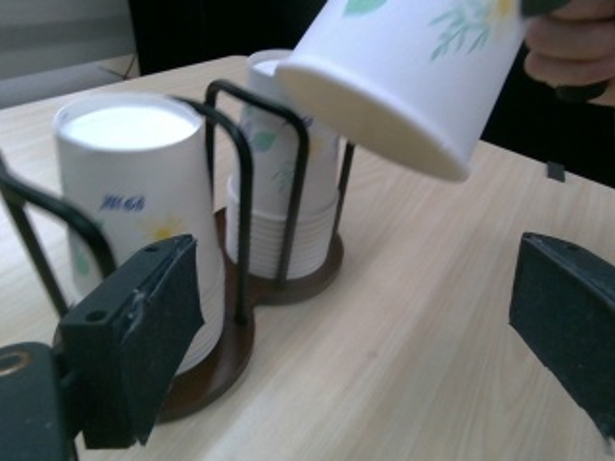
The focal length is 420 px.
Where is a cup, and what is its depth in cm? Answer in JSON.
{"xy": [394, 68], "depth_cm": 10.8}
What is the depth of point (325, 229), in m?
0.274
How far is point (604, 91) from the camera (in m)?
0.217
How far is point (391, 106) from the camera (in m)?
0.109
